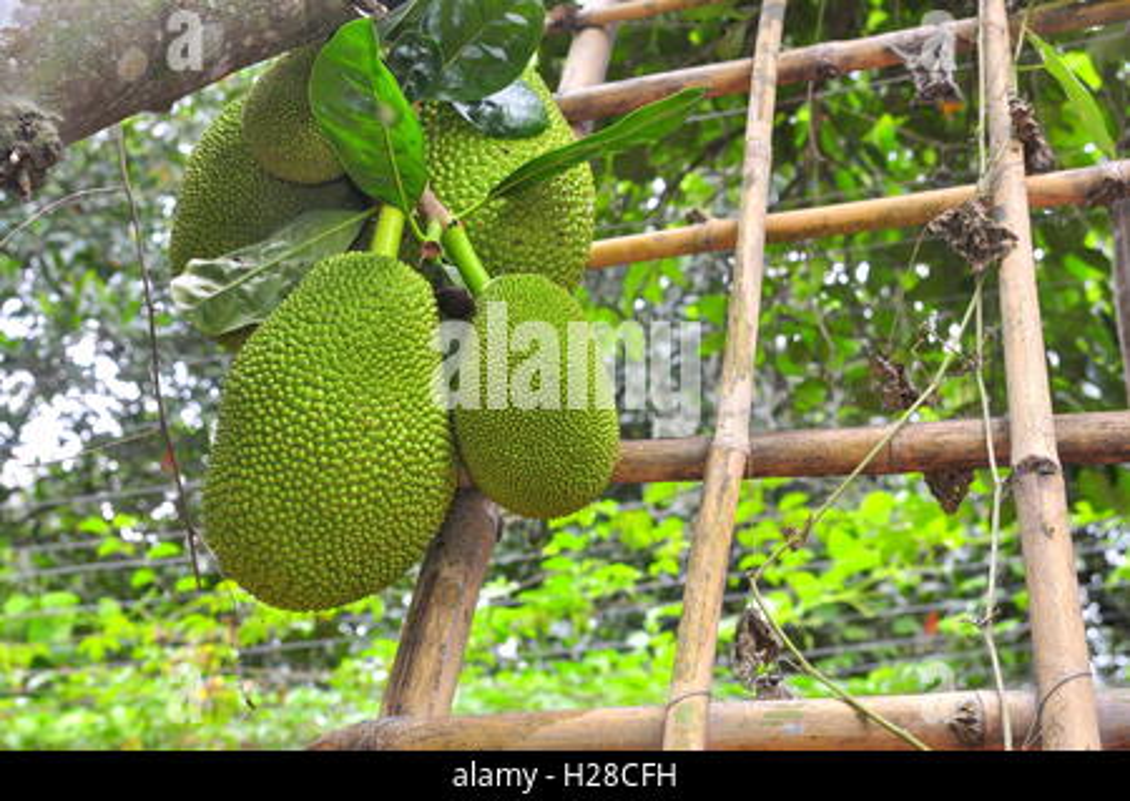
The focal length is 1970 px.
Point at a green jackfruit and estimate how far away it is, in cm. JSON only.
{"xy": [332, 440], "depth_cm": 161.2}
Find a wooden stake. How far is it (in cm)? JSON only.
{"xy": [443, 611], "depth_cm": 184.6}
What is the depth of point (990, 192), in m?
1.839
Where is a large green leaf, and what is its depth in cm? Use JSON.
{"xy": [606, 141], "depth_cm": 175.1}
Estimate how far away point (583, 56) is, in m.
2.384
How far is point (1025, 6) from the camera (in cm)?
209.5
